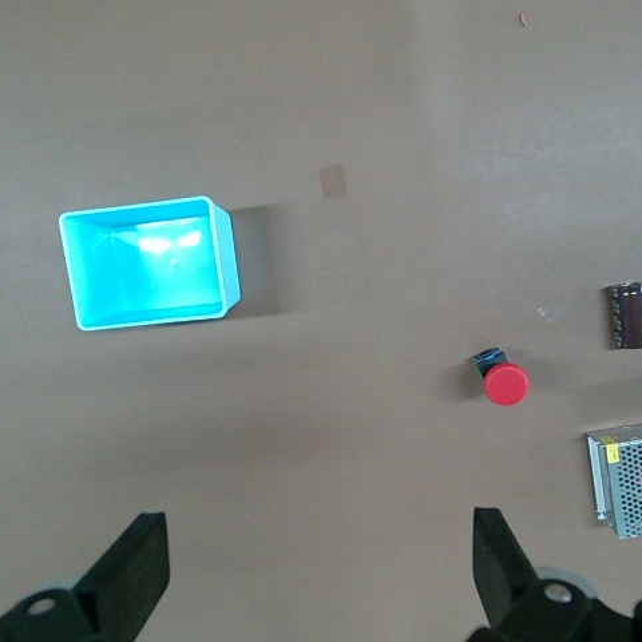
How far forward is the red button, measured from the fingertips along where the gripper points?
Looks like 29 cm.

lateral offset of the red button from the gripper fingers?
About 14 cm right.

